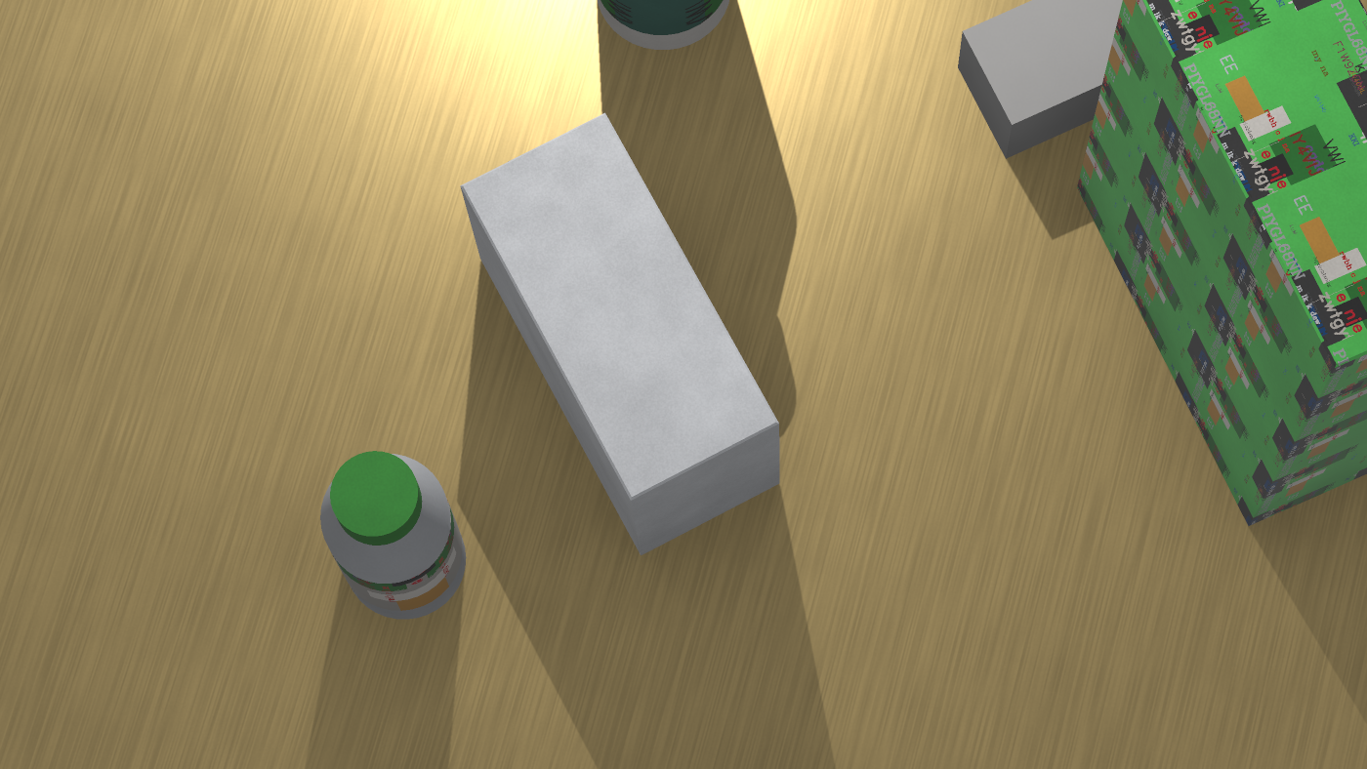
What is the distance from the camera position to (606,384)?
3.796ft

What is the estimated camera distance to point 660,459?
1149 mm

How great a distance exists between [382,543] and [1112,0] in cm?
34.4

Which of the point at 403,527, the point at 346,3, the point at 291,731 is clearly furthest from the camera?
the point at 346,3

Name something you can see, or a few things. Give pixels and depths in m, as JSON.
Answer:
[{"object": "box", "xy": [624, 334], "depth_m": 1.162}]

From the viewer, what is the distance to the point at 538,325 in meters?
1.16

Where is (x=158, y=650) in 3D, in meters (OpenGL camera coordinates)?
(-0.192, -0.097, -1.220)

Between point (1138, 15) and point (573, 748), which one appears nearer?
point (1138, 15)

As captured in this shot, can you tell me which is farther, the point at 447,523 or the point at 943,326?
the point at 943,326

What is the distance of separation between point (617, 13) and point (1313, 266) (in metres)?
0.33

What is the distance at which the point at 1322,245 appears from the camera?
3.403 ft

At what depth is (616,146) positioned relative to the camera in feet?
3.88

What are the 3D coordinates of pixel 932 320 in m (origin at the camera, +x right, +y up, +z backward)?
(0.093, 0.024, -1.247)

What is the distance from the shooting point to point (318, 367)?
124.9 cm

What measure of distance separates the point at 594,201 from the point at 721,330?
6.5 centimetres

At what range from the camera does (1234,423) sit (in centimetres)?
117.6

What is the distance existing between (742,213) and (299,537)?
206 mm

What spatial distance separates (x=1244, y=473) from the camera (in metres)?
1.19
